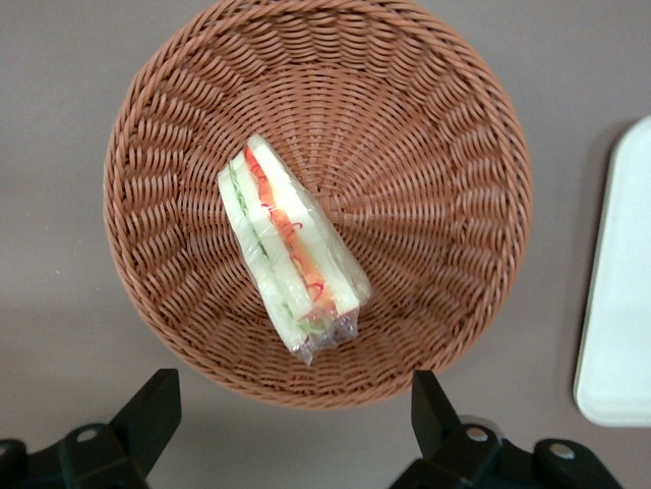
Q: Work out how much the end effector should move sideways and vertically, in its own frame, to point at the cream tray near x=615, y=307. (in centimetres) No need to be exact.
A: The gripper should go 26 centimetres right and 3 centimetres down.
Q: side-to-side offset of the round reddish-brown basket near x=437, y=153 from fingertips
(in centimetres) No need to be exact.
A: 10 centimetres right, roughly.
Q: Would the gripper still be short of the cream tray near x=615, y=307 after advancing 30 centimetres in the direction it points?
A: no
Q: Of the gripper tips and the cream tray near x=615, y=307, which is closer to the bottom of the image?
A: The gripper tips are nearer the bottom of the image than the cream tray near x=615, y=307.
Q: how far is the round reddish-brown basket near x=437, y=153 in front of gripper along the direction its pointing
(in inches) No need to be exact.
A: 6 inches ahead.
